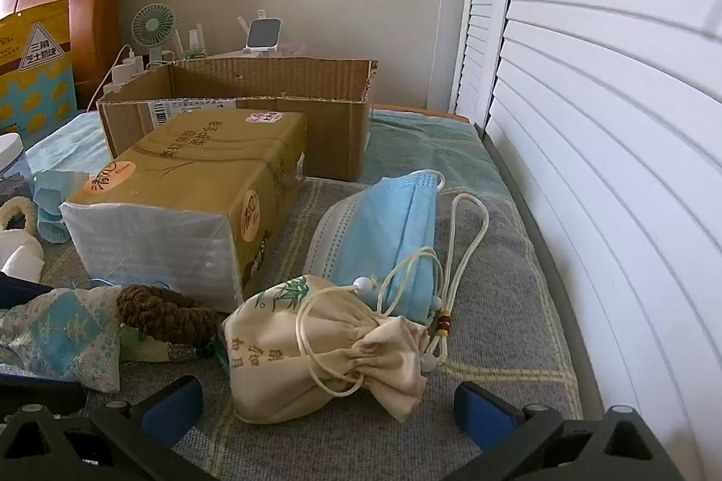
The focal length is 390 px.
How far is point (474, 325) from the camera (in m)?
0.178
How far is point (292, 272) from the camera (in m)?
0.206
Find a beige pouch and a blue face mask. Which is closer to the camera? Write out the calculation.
Beige pouch: pixel (303, 343), depth ≈ 12.4 cm
Blue face mask: pixel (379, 227), depth ≈ 17.9 cm
Depths: 12.4 < 17.9
Answer: beige pouch
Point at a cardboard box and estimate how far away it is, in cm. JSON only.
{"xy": [323, 90], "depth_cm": 35.1}
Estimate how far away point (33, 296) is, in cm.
14.3
